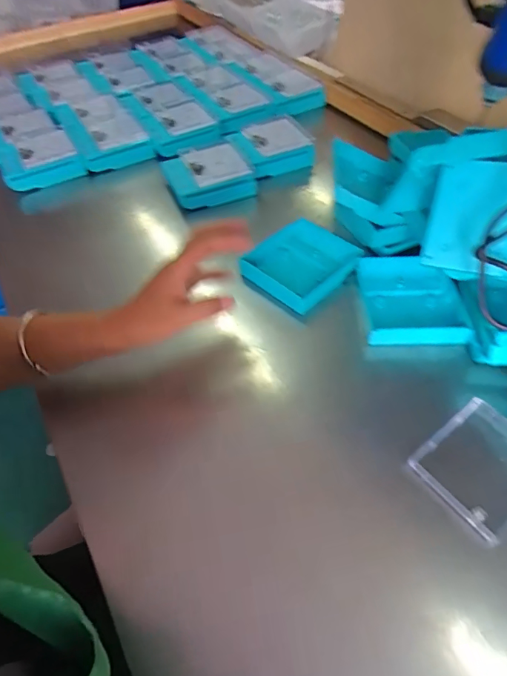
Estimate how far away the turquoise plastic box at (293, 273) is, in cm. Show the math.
Opposite edges: (266, 238), (338, 287)
True size: about 10.6 cm
Size in the image = sqrt((338 - 266)^2 + (287 - 238)^2) = 87 px
Focal length: about 430 px
Depth = focal length * true size / size in the image = 430 * 10.6 / 87 = 52.4 cm
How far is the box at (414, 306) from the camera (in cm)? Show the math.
Opposite edges: (360, 302), (462, 302)
True size: about 11.5 cm
Size in the image = 462 - 360 = 102 px
Depth = focal length * true size / size in the image = 430 * 11.5 / 102 = 48.5 cm
